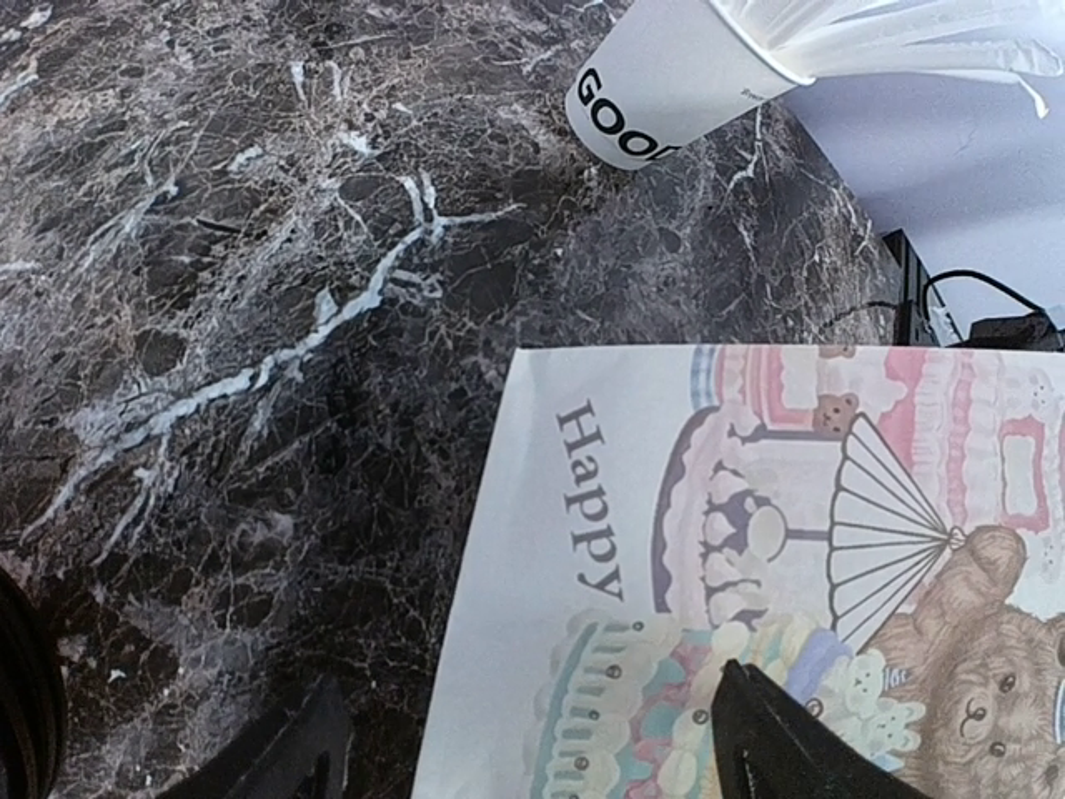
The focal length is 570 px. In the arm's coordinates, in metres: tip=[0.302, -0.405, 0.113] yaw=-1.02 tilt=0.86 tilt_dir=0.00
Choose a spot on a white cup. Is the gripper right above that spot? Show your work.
White cup: pixel (678, 70)
Going straight down, the gripper lands at: (377, 639)
Offset right in the picture: about 0.091 m
Offset up in the picture: about 0.221 m
Picture right, in the arm's axes = (cos(yaw), sin(yaw)) = (cos(-1.02), sin(-1.02)) = (0.523, -0.852)
Picture up, in the arm's axes = (-sin(yaw), cos(yaw)) = (0.852, 0.523)
Move = offset right * picture right + offset up * picture up = 0.091 * (0.523, -0.852) + 0.221 * (0.852, 0.523) = (0.236, 0.038) m
Target = tip + move = (0.302, -0.405) + (0.236, 0.038) = (0.538, -0.367) m
Length of the move = sqrt(0.236^2 + 0.038^2) = 0.239 m
Lined up (within 0.02 m)? 0.239 >= 0.02, so no
